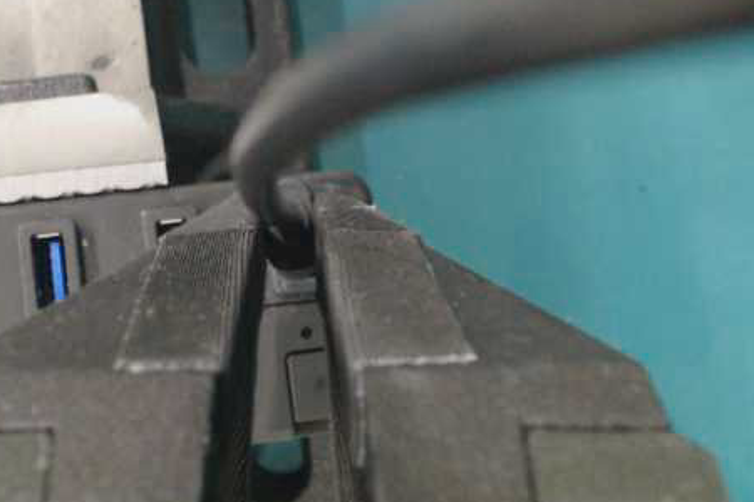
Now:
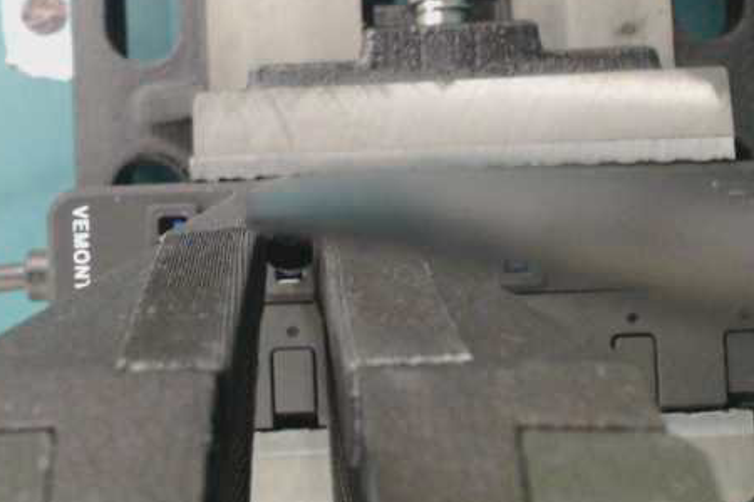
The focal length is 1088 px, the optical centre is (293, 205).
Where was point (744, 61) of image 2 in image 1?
[253, 92]
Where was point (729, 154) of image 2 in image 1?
[161, 180]
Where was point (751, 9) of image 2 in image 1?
[260, 39]
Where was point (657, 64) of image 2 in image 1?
[93, 91]
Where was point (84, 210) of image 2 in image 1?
out of view
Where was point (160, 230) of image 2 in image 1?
out of view
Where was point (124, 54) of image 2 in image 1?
out of view
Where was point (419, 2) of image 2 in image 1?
out of view
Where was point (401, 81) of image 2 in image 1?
out of view
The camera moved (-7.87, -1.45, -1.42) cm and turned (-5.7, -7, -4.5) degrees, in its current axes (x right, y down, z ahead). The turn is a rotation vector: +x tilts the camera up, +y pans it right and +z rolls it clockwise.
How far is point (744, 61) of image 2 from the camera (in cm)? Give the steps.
In image 1: (253, 92)
Lens distortion: small
Without the rotation = (253, 92) rotated by (5.7, 7, 4.5) degrees = (400, -17)
Parallax in x = 400 − 744 = -344 px
Pixels from centre = 400 − 293 = 107 px
Depth = (focal length × move right − pixels from centre × move ahead) ÷ parallax = (1088 × (-7.87) − 107 × (-1.42)) ÷ (-344) = (-8562.56 − (-151.94)) ÷ (-344) = -8410.62 ÷ (-344) = 24.4 cm
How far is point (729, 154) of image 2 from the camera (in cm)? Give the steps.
In image 1: (161, 180)
Lens distortion: small
Without the rotation = (161, 180) rotated by (5.7, 7, 4.5) degrees = (301, 67)
Parallax in x = 301 − 729 = -428 px
Pixels from centre = 301 − 293 = 8 px
Depth = (focal length × move right − pixels from centre × move ahead) ÷ parallax = (1088 × (-7.87) − 8 × (-1.42)) ÷ (-428) = (-8562.56 − (-11.36)) ÷ (-428) = -8551.2 ÷ (-428) = 20.0 cm
